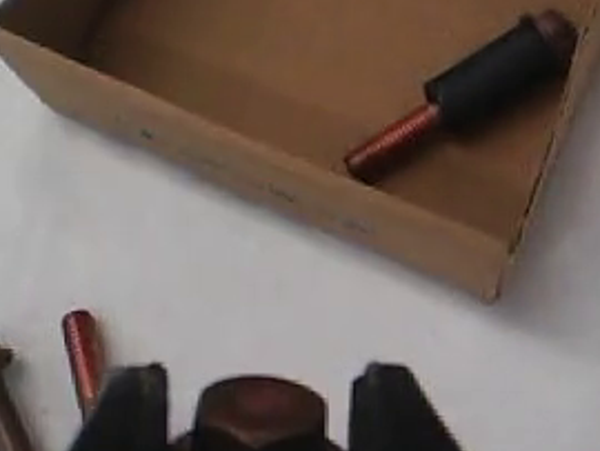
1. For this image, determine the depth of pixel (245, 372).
30.1 centimeters
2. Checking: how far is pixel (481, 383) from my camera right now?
29.4 centimeters
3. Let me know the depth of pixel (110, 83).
26.7 centimeters
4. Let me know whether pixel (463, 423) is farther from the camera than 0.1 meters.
yes
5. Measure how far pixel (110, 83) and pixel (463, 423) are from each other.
12.7 centimeters
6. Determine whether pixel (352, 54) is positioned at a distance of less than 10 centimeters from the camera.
no
